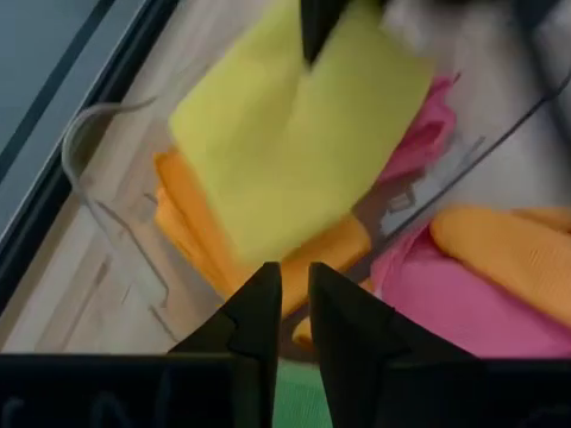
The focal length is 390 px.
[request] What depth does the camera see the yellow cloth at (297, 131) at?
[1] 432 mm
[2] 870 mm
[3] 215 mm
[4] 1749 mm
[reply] 3
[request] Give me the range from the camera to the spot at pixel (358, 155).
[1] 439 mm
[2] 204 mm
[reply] 2
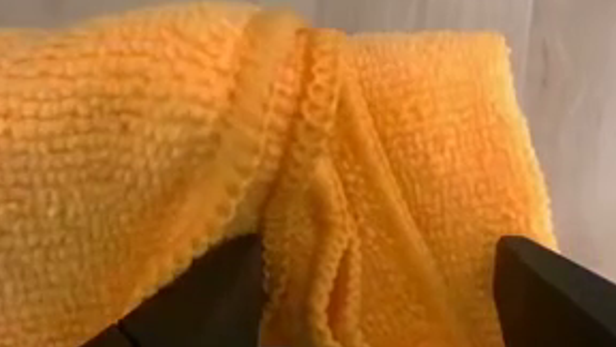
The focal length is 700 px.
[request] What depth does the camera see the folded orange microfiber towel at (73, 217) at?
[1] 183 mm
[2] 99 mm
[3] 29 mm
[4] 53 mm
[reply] 2
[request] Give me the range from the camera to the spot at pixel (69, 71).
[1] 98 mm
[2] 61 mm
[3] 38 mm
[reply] 1
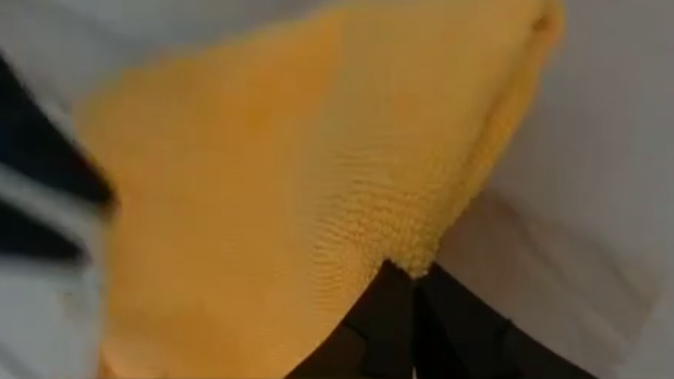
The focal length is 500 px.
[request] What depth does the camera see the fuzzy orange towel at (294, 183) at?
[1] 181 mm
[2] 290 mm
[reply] 1
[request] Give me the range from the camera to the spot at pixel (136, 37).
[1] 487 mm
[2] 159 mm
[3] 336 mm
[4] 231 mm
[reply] 4
